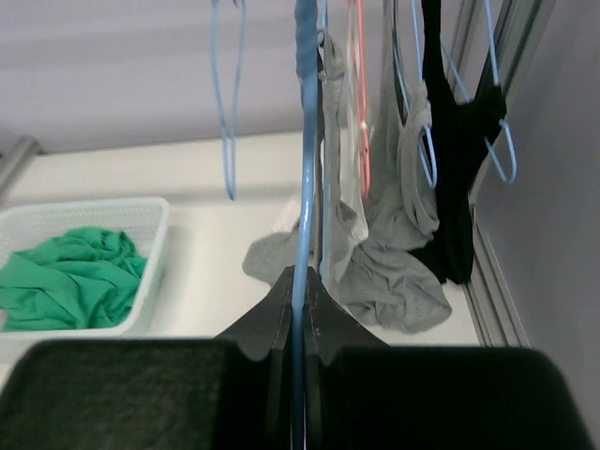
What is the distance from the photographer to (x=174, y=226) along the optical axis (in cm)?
76.3

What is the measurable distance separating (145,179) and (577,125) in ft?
2.690

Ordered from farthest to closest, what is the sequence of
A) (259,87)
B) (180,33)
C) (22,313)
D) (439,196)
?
(259,87) > (180,33) > (22,313) > (439,196)

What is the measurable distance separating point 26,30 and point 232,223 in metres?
0.587

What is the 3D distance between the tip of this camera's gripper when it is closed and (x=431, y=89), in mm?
429

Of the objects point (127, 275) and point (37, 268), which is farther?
point (127, 275)

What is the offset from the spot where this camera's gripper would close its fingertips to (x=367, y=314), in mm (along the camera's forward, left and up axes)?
(442, -108, -119)

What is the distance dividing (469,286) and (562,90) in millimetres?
303

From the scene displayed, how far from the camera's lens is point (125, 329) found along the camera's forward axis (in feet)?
1.692

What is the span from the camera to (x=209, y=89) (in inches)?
33.82

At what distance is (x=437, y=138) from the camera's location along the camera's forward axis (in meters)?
0.461

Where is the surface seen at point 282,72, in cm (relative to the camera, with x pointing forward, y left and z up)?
(82.5, 4.2, 35.6)

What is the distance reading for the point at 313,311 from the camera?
94mm

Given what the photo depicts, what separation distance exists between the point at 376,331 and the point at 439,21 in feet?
1.507

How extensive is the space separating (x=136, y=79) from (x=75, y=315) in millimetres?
554

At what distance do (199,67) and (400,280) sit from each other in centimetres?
63.5

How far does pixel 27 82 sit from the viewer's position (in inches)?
33.23

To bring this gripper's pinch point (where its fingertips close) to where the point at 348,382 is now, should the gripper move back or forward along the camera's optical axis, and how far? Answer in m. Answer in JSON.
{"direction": "back", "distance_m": 0.118}

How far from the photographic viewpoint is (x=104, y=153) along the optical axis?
0.951 meters

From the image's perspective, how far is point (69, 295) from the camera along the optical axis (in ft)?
1.859

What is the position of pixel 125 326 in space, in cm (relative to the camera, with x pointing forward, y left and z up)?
(51.7, 25.0, -13.8)

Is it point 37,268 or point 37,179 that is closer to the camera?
point 37,268

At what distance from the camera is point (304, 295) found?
4.21 inches

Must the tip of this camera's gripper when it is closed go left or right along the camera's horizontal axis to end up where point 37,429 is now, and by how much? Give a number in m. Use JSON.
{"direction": "left", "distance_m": 0.020}

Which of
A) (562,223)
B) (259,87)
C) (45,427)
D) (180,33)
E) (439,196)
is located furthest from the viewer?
(259,87)

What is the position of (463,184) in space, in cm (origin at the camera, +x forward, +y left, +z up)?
(46.7, -20.8, 5.8)

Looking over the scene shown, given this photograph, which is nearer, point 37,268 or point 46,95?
point 37,268
